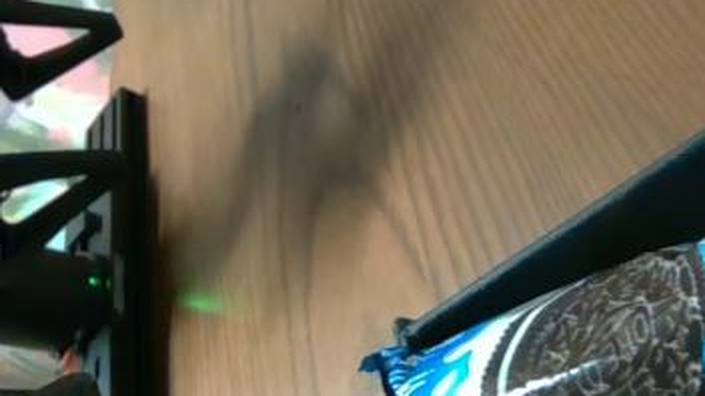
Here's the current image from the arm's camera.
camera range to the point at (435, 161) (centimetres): 28.3
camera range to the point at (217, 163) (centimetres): 43.6
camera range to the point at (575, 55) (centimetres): 24.3
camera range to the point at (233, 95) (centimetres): 44.9
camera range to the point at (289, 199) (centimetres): 36.0
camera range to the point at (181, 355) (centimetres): 39.0
